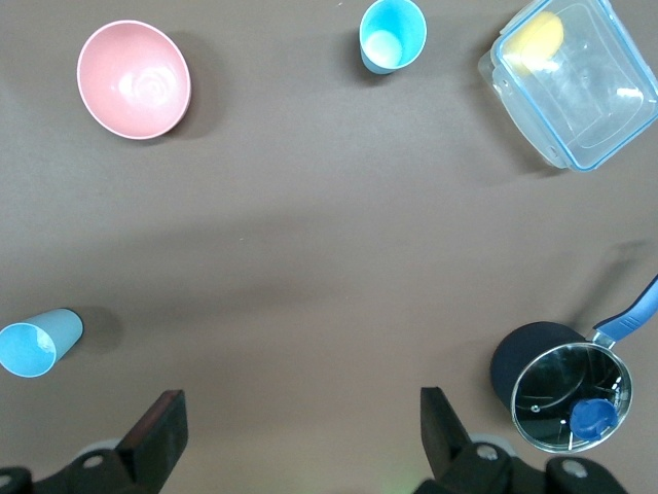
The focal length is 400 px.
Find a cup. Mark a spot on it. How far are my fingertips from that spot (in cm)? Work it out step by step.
Where the fingertips would meet: at (305, 393), depth ≈ 16.4 cm
Cup: at (35, 342), depth ≈ 56.2 cm
Ahead = object depth - fingertip depth = 56.2 - 16.4 = 39.8 cm
Right of the fingertips ≈ -41.2 cm
Down from the fingertips ≈ 7.4 cm
Straight-line distance = √(ahead² + right² + down²) = √(39.8² + (-41.2)² + 7.4²) = 57.8 cm
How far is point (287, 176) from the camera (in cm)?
55.9
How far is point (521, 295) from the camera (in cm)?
60.6
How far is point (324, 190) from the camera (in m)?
0.564
